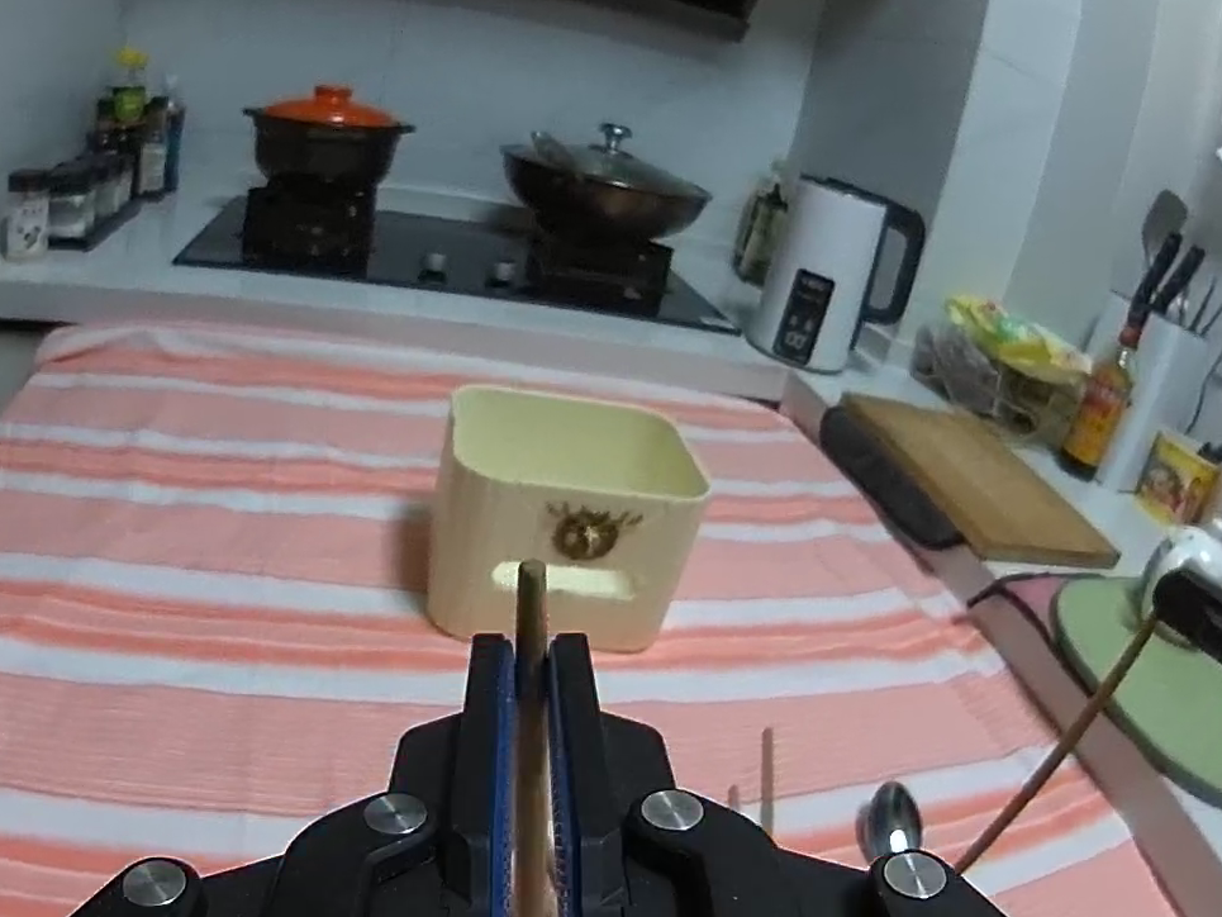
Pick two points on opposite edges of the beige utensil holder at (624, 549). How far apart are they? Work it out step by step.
Physical span ≈ 16.3 cm
Edges: (433, 506), (692, 541)
Apparent span = sqrt((692 - 433)^2 + (541 - 506)^2) = 261 px
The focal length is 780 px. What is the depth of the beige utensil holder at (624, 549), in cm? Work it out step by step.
Depth = focal length * physical span / apparent span = 780 * 16.3 / 261 = 48.7 cm
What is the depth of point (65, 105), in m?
0.923
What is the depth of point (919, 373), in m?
1.078
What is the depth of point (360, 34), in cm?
120.4
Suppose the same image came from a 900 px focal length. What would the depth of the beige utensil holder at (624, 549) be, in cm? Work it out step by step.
Depth = focal length * physical span / apparent span = 900 * 16.3 / 261 = 56.2 cm
